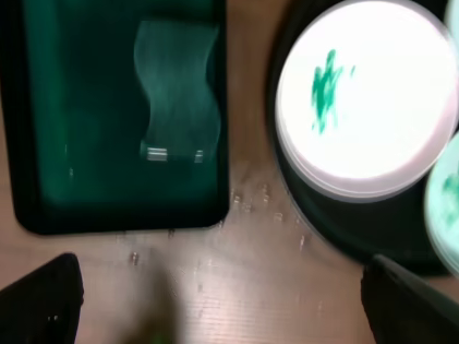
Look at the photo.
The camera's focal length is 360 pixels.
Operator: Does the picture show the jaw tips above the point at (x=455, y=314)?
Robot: yes
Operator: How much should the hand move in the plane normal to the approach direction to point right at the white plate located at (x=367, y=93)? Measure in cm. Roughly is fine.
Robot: right by 15, down by 3
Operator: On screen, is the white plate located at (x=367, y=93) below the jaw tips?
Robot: no
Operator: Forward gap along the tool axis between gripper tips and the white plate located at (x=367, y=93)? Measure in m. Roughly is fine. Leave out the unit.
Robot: 0.27
